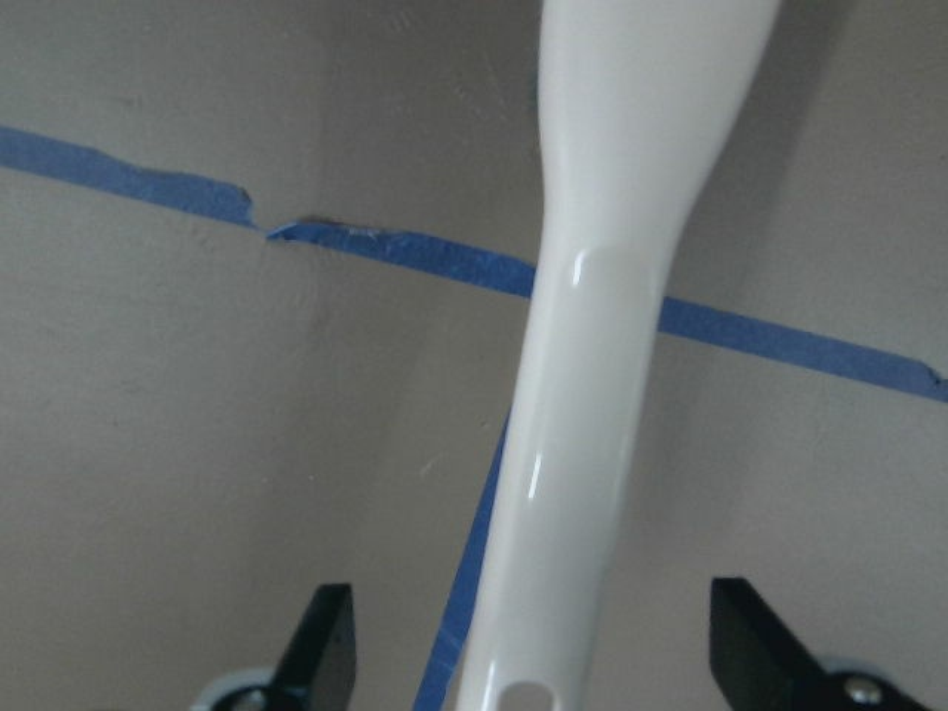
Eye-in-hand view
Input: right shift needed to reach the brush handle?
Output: Yes
